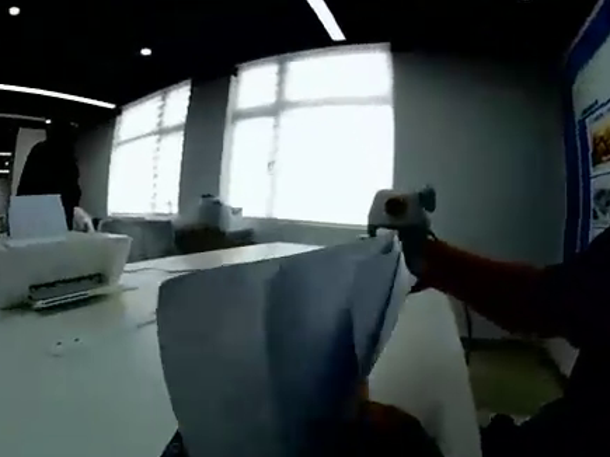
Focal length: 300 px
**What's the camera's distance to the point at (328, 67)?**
Depth: 8.7 ft.

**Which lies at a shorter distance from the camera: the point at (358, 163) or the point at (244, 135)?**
Pretty sure it's the point at (358, 163).

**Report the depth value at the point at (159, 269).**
Looks like 3.3 ft.

